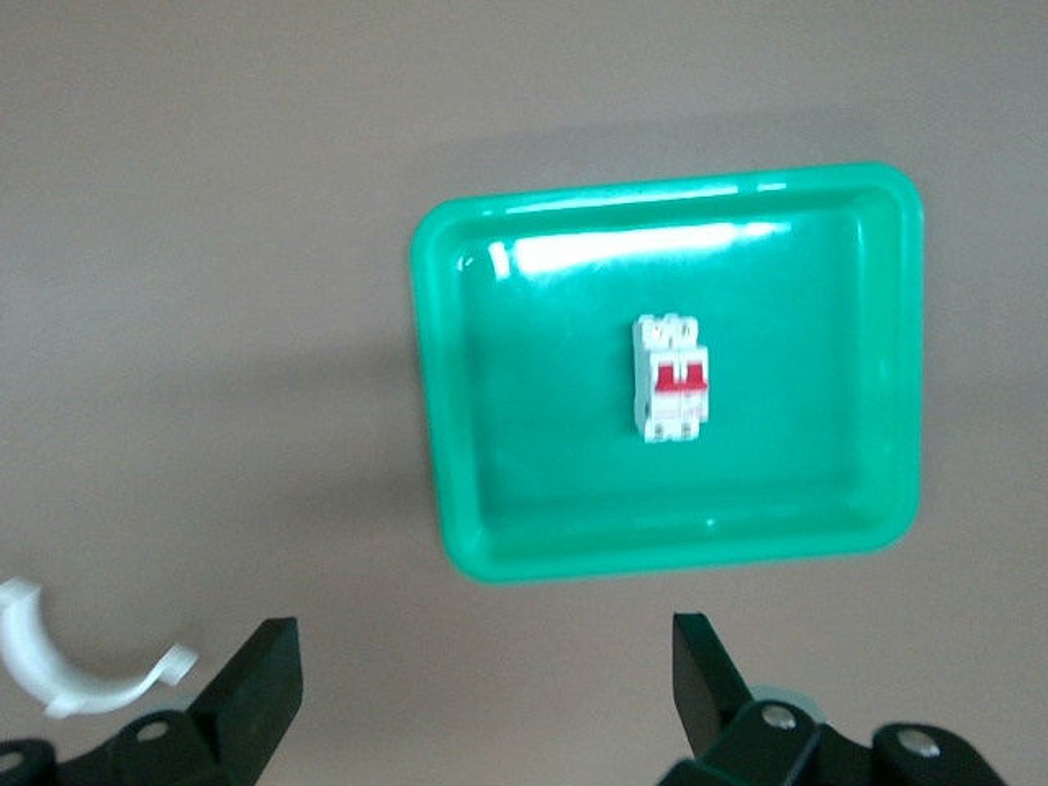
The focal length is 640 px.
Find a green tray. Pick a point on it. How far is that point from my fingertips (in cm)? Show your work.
Where the fingertips would meet: at (486, 626), depth: about 16.4 cm
Green tray: at (795, 266), depth: about 43.6 cm
Forward = object depth - fingertip depth = 43.6 - 16.4 = 27.2 cm
Right of the fingertips: about 19.5 cm
Down from the fingertips: about -14.9 cm
Total distance = sqrt(forward^2 + right^2 + down^2) = sqrt(27.2^2 + 19.5^2 + (-14.9)^2) = 36.6 cm
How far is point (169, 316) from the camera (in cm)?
44.4
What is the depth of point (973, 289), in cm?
43.9
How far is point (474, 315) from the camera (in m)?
0.44
